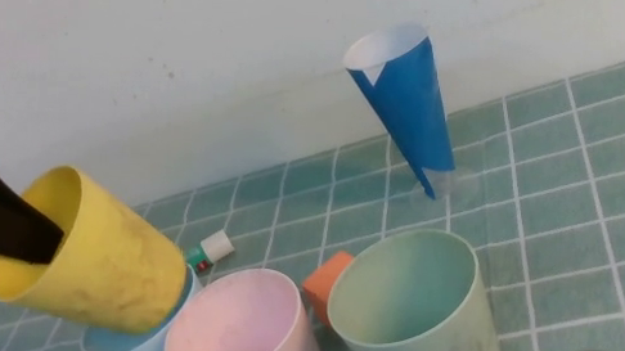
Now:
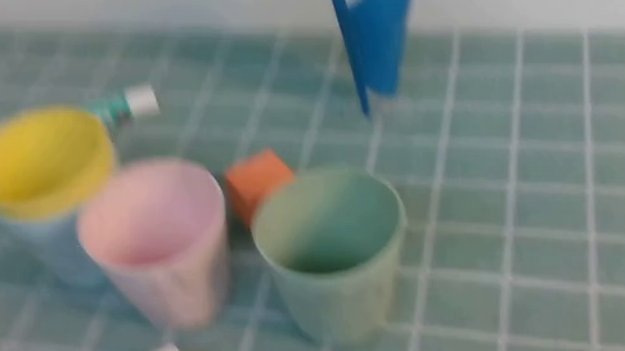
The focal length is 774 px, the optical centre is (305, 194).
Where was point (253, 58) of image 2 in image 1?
[314, 179]
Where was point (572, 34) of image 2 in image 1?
[621, 66]
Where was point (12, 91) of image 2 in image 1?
hidden
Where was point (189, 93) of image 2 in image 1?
[260, 227]
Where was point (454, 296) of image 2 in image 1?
[571, 346]
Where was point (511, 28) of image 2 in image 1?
[557, 80]
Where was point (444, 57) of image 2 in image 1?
[497, 124]
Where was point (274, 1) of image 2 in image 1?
[320, 123]
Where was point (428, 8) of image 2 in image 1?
[468, 85]
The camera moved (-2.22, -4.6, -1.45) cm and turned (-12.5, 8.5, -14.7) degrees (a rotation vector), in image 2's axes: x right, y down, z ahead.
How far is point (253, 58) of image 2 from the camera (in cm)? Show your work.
In image 1: (314, 179)
Lens distortion: small
Without the rotation = (314, 179) rotated by (12.5, -8.5, 14.7) degrees = (224, -5)
Shift in y = -5 − 58 = -63 px
Pixels from centre = -5 − 194 = -199 px
Depth = (focal length × move down − pixels from centre × move ahead) ÷ shift = (774 × (-4.6) − (-199) × (-1.45)) ÷ (-63) = (-3560.4 − 288.55) ÷ (-63) = -3848.95 ÷ (-63) = 61.1 cm
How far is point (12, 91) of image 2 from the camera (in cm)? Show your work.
In image 1: hidden, so can't triangulate
Depth ≈ 61.9 cm
